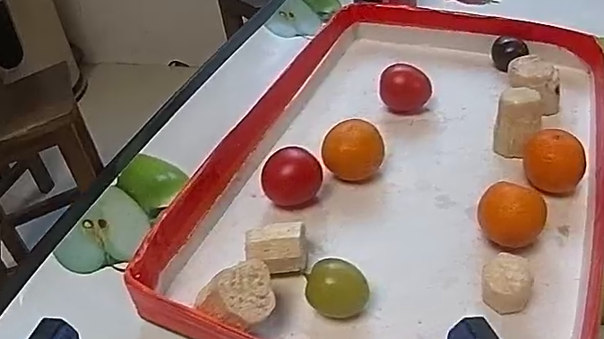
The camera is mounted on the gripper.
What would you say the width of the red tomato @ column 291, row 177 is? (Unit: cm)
approx. 3.3 cm
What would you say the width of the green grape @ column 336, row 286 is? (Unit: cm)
approx. 2.8 cm
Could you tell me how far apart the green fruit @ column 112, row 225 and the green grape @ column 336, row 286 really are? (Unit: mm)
approx. 132 mm
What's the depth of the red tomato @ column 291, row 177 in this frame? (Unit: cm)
approx. 28.9 cm
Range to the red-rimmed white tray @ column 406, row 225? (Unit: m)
approx. 0.277 m
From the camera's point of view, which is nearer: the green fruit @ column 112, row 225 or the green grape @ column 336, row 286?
the green grape
